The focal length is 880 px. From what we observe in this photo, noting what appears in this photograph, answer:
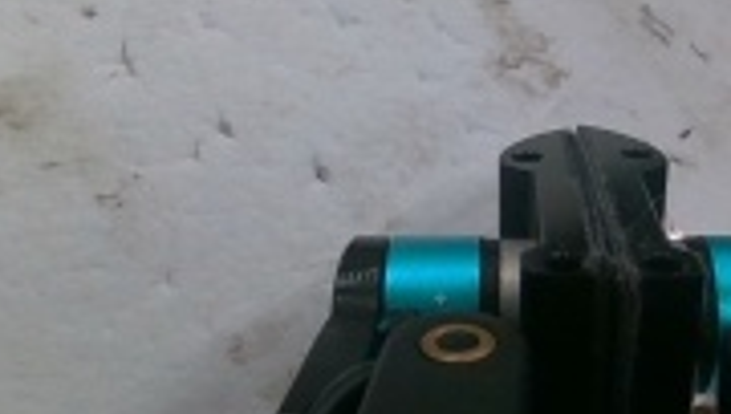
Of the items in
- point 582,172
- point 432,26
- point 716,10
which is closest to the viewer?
point 582,172

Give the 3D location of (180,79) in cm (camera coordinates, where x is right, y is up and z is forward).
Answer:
(-2.5, 1.8, 12.7)

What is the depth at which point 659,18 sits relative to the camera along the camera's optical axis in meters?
0.159

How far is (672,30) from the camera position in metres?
0.158

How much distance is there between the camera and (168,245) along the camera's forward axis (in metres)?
0.113

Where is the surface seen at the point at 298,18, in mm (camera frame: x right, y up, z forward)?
(-10, 29, 137)

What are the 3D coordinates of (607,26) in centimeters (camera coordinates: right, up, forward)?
(4.4, 3.3, 15.4)

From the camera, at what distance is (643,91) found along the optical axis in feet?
0.485

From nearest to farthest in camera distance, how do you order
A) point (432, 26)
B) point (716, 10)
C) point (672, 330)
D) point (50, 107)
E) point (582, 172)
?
point (672, 330) → point (582, 172) → point (50, 107) → point (432, 26) → point (716, 10)

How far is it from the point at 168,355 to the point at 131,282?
1.0cm

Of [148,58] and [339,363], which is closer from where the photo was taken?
[339,363]

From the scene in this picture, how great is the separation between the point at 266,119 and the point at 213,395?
0.132 ft

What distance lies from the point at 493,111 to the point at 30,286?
7.0 centimetres

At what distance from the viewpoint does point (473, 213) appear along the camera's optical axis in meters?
0.126

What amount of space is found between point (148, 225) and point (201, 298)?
0.012 m

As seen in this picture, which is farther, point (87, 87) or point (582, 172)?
point (87, 87)

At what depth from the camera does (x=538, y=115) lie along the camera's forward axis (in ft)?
0.457

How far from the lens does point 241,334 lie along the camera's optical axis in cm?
11.0

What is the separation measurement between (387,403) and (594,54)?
0.329 ft

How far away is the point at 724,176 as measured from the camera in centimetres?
14.3

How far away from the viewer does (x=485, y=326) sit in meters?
0.074

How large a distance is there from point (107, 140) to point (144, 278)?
0.020 metres

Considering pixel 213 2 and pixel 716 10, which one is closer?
pixel 213 2
